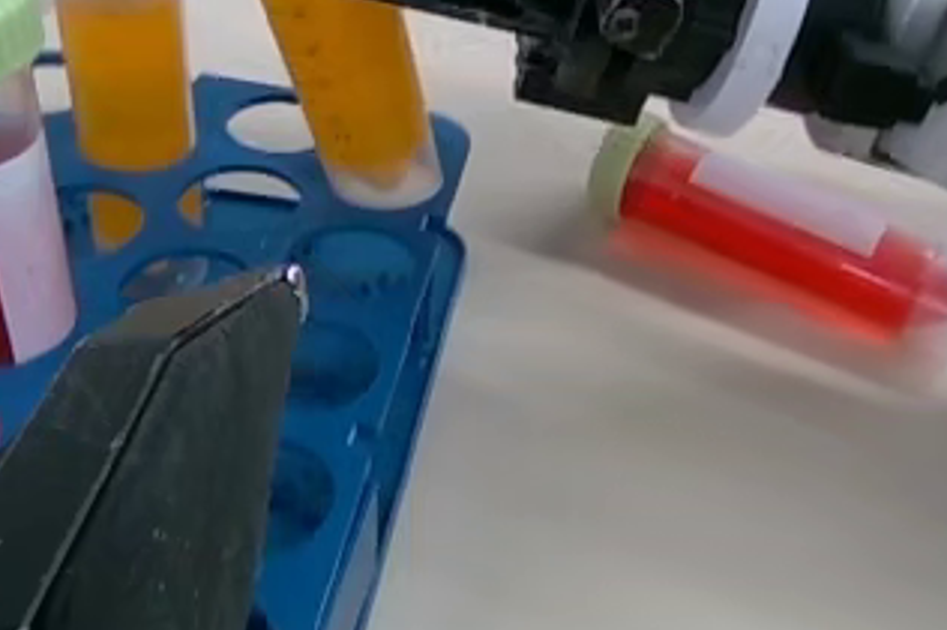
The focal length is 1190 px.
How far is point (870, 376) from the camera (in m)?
0.330
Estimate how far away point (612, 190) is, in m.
0.352
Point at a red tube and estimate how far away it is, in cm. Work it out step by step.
Pixel: (777, 226)
Endpoints: (764, 275), (803, 184)
Span in pixels = √((803 − 764)² + (275 − 184)²) = 99 px
Actual span ≈ 2.9 cm
Distance = focal length × actual span ÷ span in pixels = 1190 × 2.9 ÷ 99 = 34.9 cm
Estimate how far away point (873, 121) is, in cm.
25.8
